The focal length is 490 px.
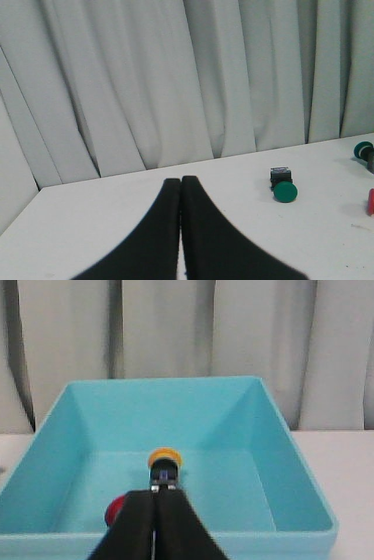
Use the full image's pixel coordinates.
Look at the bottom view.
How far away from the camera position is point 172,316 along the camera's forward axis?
2.036 feet

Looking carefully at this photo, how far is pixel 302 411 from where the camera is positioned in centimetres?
68.6

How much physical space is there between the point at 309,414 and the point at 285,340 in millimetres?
112

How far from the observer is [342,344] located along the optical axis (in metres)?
0.621

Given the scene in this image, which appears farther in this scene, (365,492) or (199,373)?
(199,373)

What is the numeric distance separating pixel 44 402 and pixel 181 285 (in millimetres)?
250

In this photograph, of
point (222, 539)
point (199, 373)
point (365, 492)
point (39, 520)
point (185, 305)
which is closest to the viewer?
point (222, 539)

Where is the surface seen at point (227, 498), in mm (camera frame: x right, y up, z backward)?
(43, -85, -540)

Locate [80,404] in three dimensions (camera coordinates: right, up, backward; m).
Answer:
(-0.134, 0.020, -0.610)

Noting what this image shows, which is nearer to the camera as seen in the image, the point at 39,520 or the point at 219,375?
the point at 39,520

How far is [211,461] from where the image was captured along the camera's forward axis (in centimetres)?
61.2

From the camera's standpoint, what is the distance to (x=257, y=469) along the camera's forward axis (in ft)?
1.925

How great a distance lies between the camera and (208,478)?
578 millimetres

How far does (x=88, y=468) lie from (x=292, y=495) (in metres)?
0.264

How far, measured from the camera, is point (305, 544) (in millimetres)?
323

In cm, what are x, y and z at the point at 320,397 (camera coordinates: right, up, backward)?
(17.8, 3.0, -67.0)

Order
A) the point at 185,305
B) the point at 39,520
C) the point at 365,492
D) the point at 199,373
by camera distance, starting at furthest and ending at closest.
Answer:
the point at 199,373, the point at 185,305, the point at 365,492, the point at 39,520

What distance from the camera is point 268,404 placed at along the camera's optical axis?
0.541 metres

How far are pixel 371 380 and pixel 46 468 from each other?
1.442 ft

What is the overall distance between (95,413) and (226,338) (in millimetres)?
188

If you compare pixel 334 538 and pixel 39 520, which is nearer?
pixel 334 538

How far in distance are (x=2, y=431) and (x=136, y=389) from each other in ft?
0.768

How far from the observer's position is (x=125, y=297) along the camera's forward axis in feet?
1.958
